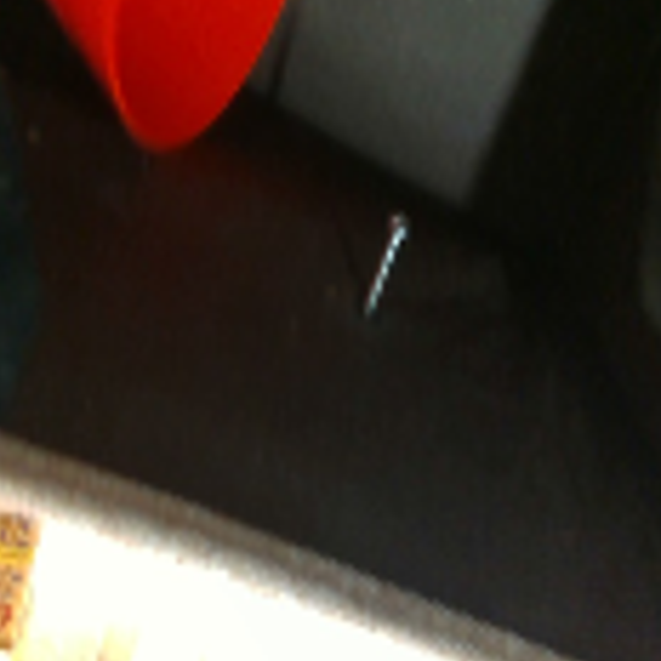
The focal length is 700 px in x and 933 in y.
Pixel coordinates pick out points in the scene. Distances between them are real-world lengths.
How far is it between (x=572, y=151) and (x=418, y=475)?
0.178 m

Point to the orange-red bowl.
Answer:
(185, 42)

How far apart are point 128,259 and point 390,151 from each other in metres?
0.158

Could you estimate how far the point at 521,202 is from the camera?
324 mm

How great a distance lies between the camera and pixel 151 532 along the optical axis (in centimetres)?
13.4

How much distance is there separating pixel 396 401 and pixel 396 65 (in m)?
0.138

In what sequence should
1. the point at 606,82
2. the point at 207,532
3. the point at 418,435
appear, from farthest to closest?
the point at 606,82 → the point at 418,435 → the point at 207,532

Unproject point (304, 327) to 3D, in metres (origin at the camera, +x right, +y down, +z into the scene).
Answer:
(-0.007, -0.001, 0.203)

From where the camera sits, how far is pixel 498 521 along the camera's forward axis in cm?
19.0

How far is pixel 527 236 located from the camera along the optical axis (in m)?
0.330

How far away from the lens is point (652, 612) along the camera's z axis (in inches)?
7.81

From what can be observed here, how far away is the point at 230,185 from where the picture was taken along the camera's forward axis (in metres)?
0.233

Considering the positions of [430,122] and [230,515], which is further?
[430,122]

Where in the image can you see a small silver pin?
(390, 264)

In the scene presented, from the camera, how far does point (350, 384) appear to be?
0.196 meters

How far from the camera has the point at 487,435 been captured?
0.702ft

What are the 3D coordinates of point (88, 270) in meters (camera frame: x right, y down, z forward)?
(-0.059, -0.011, 0.171)

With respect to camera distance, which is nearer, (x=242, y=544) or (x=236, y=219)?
(x=242, y=544)

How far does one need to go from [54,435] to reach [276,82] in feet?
0.614
